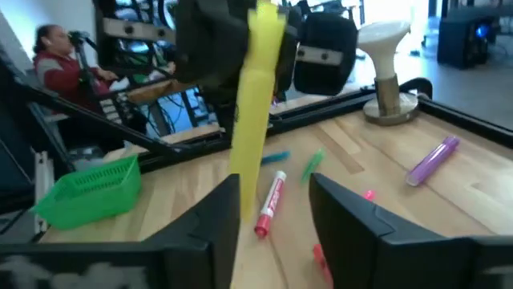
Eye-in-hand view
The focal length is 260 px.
**If the photo were cut vertically halfway between the purple marker near (425, 168) and the blue marker near (275, 157), would the purple marker near (425, 168) be on the left or right piece?**
Right

**If the purple marker near (425, 168) should be pushed away from the blue marker near (275, 157), do the fingers go on its right or left side in the camera image?**
Left

